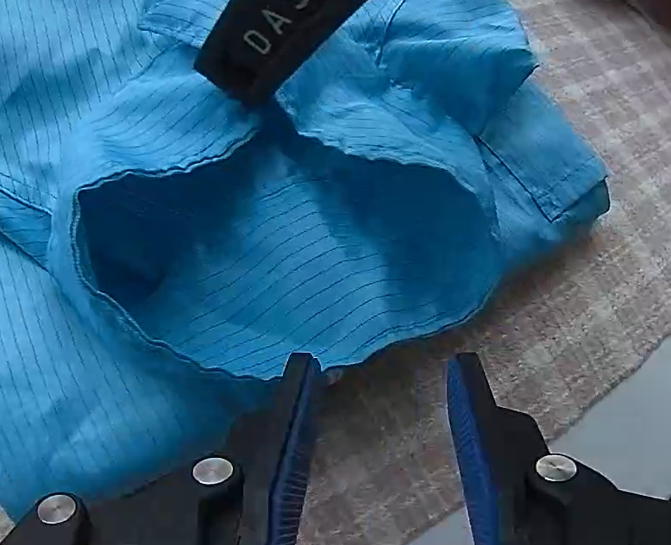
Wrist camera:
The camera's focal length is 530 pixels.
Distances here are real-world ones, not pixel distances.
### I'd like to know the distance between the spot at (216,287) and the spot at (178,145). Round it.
5 cm

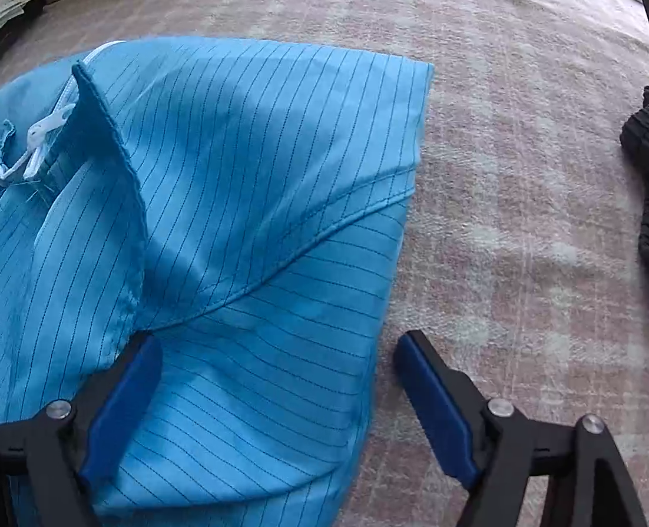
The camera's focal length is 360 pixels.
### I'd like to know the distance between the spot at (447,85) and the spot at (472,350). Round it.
14 cm

